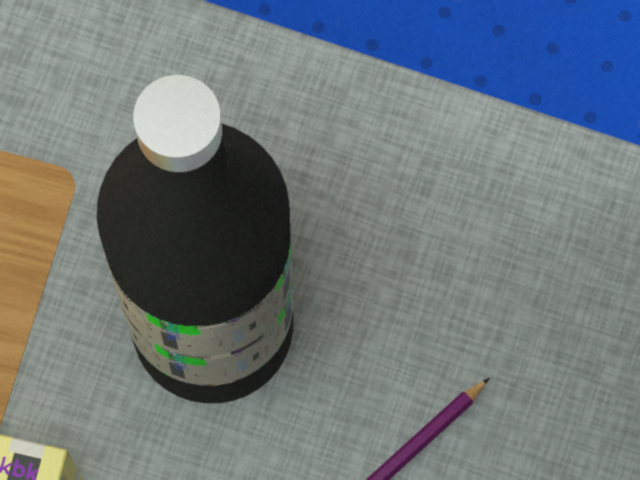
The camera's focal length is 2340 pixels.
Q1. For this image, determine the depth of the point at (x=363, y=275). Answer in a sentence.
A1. From the look of it, the point at (x=363, y=275) is 1103 mm from the camera.

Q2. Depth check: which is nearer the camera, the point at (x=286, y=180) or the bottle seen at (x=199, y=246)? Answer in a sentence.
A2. Measured from the camera, the closer of the point at (x=286, y=180) and the bottle seen at (x=199, y=246) is the bottle seen at (x=199, y=246).

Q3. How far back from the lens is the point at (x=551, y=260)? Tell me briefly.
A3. The point at (x=551, y=260) sits 1105 mm from the camera.

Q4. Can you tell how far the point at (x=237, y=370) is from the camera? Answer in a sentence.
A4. The camera sees the point at (x=237, y=370) at a depth of 1030 mm.

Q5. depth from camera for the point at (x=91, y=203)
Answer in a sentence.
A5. The distance from the camera to the point at (x=91, y=203) is 1112 mm.

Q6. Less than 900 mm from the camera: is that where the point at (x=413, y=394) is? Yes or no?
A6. No.

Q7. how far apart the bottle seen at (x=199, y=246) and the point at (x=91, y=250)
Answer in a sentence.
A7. The 3D distance between the bottle seen at (x=199, y=246) and the point at (x=91, y=250) comes to 235 mm.

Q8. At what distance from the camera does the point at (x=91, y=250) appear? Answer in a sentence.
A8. The range from the camera to the point at (x=91, y=250) is 1106 mm.

